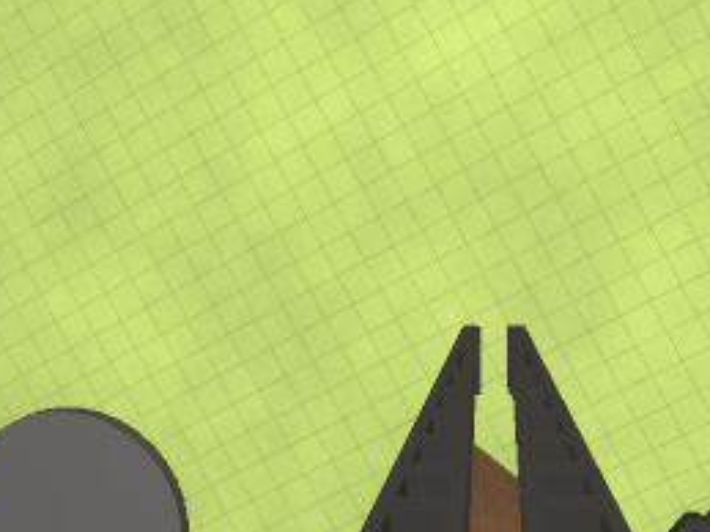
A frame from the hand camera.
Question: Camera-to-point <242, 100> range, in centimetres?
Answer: about 20 cm

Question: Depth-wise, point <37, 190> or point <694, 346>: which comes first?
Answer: point <694, 346>

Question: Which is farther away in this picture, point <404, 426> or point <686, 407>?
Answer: point <404, 426>

